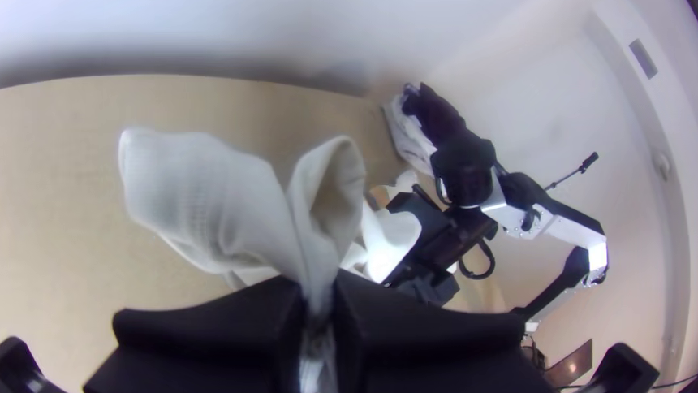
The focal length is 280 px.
Work out how far point 527,196 is from the camera's viewpoint. Use mm. No need to be exact. Answer: 291 millimetres
Camera distance of point 484,61? Use mm. No need to be exact. Answer: 1129 millimetres
Which one's nearer, point 553,128 or point 174,13? Answer: Point 174,13
